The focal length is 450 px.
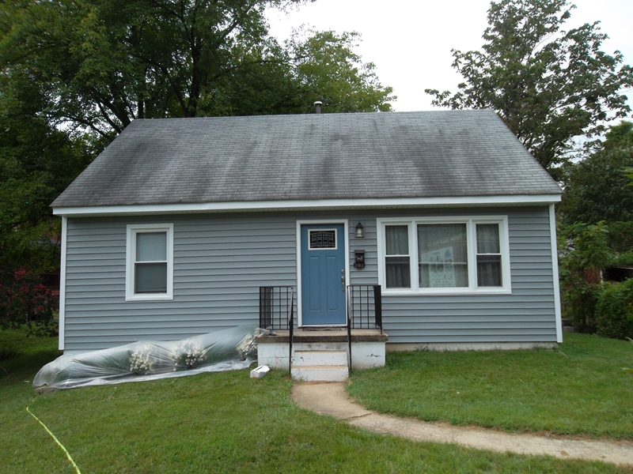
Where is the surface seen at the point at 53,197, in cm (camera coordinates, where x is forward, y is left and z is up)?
(1151, 676, 101)

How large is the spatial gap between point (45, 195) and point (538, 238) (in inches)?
439

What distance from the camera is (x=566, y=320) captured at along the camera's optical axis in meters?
11.6

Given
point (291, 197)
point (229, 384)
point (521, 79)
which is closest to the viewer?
point (229, 384)

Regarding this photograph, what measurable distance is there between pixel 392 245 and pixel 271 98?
11.0 metres

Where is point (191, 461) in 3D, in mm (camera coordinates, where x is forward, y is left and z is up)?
(3818, 1063, -1920)

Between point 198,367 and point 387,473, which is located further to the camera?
point 198,367

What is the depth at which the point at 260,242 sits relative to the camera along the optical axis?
803 centimetres

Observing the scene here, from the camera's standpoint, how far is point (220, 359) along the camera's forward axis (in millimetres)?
7309

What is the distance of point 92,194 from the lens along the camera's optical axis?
8078mm

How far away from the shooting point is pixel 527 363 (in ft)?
22.2

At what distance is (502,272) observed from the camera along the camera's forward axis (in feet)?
25.7

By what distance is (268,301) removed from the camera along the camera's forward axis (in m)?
7.75

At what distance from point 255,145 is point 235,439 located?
22.1ft

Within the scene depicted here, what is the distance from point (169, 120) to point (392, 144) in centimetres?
545

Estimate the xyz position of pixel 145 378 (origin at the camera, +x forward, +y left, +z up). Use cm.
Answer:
(685, 262, -217)

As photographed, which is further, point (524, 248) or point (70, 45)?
point (70, 45)

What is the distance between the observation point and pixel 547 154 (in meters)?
20.6

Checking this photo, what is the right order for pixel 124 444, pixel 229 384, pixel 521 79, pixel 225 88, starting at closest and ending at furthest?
pixel 124 444, pixel 229 384, pixel 225 88, pixel 521 79

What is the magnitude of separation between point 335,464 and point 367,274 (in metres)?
4.41

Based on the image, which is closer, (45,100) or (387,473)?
(387,473)

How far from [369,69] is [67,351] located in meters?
23.2

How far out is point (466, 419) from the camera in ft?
14.7
